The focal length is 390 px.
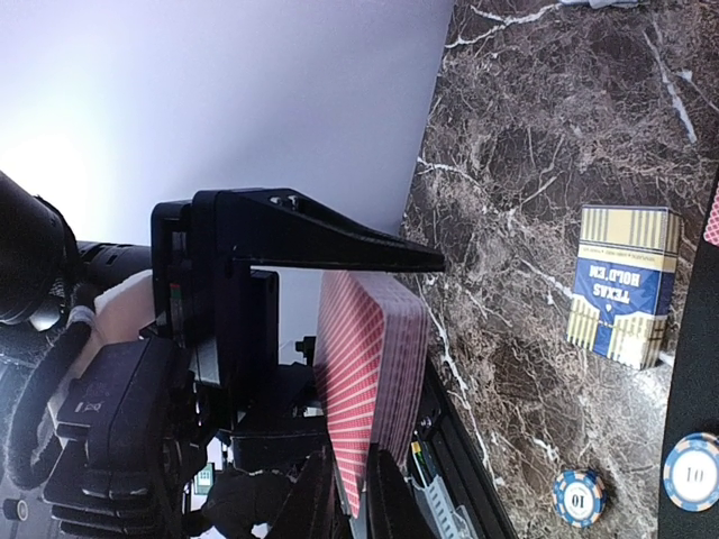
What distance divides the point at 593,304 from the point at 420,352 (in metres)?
0.18

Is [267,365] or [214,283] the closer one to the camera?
[214,283]

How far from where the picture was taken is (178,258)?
0.12 metres

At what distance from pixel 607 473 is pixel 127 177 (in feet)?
2.08

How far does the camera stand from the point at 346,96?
1.612 feet

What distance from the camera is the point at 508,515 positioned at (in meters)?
0.27

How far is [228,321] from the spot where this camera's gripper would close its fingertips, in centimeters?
6.8

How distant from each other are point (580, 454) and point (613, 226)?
0.517 feet

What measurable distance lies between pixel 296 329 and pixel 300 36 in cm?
47.6

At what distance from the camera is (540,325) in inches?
10.84

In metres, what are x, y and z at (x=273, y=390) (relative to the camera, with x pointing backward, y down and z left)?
(-0.167, 0.055, 0.034)

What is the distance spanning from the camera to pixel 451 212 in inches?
16.59

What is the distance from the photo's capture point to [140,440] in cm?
5.7

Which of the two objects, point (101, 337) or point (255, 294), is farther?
point (255, 294)

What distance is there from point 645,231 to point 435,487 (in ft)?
1.19

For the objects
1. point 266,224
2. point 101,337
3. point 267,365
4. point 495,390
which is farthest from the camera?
point 495,390

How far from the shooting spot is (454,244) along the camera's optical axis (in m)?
0.41

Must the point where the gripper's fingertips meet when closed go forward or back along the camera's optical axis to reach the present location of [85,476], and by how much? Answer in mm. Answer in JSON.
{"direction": "back", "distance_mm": 43}

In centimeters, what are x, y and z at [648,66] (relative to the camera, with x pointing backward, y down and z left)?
(-16.8, -12.9, -18.9)

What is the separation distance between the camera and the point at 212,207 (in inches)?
4.58

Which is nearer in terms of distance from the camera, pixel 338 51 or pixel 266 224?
pixel 266 224

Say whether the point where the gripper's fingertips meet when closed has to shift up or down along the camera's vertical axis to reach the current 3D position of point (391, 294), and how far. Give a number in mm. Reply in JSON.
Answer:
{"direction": "up", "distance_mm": 46}

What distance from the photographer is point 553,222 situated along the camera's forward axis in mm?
267

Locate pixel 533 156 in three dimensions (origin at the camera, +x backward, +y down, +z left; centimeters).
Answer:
(-28.9, -9.5, -15.4)

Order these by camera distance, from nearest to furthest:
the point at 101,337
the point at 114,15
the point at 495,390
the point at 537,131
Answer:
the point at 101,337
the point at 537,131
the point at 495,390
the point at 114,15

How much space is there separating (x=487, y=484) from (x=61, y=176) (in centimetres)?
67.6

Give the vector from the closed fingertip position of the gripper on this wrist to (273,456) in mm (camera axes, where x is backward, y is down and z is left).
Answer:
(-44, 21, 30)
